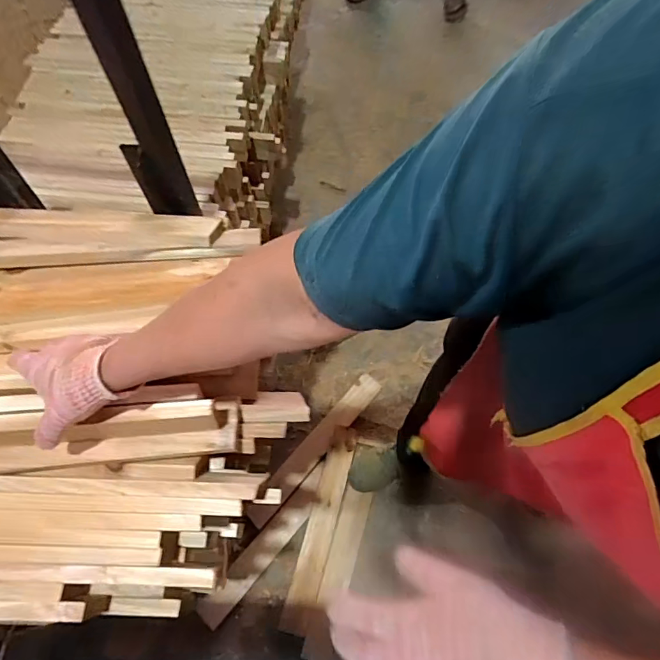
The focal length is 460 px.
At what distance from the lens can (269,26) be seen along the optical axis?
4.254 ft

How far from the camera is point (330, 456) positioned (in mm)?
1295

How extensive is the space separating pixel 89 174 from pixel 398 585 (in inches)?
48.29

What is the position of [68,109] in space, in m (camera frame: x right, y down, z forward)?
(-0.620, -0.523, 1.092)

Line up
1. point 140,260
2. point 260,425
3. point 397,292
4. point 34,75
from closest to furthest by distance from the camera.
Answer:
point 397,292 → point 260,425 → point 140,260 → point 34,75

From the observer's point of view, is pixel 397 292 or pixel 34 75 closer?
pixel 397 292

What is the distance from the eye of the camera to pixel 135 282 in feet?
2.075

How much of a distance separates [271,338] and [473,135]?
21.8 centimetres

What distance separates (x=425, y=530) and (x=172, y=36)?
1.464m

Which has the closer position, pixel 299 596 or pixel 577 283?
pixel 577 283

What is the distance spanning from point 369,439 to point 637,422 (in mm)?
1129

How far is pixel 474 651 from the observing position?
34.5cm

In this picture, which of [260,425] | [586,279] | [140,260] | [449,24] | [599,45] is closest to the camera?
[599,45]

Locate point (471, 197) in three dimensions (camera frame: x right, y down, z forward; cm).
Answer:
(6.8, -6.4, 22.3)

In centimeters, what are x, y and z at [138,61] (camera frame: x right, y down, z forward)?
(-24.1, -33.8, 58.0)

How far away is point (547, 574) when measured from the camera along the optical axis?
1.169 metres

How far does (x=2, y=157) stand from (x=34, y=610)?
0.661 metres

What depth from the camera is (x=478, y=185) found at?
21.8 centimetres

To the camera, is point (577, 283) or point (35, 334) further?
point (35, 334)

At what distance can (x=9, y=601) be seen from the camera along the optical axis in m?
0.511

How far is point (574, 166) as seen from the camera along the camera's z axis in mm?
189

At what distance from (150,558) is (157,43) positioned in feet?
3.940

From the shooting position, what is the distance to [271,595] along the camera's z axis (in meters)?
1.163
